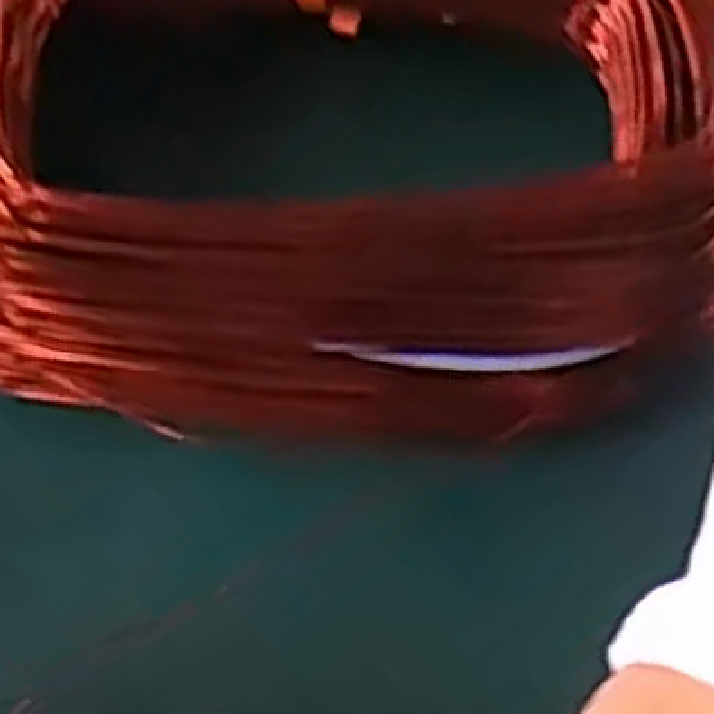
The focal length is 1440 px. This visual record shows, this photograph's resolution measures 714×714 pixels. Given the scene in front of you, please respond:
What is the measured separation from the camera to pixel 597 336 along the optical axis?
0.30m

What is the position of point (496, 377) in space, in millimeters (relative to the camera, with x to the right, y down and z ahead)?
(29, 4, 301)

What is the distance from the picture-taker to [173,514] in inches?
11.85

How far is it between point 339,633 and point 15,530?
0.07m

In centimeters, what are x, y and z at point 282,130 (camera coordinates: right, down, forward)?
(-1.7, -5.4, 36.2)

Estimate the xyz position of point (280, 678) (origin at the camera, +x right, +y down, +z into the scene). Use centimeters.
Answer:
(-1.5, 6.3, 28.3)

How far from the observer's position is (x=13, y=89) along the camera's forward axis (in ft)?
1.03

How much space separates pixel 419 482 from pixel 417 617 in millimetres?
29

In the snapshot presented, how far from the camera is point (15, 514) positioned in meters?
0.30

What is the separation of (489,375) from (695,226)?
5.2 centimetres

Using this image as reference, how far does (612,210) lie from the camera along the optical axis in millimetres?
295

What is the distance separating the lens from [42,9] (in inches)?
12.39

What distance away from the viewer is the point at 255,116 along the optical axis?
36.1 centimetres

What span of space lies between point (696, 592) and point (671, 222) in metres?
0.12

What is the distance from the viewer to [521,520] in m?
0.29

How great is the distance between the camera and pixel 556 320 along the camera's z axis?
0.30 m

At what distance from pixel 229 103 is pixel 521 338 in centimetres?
10.4

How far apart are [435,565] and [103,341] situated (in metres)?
0.08
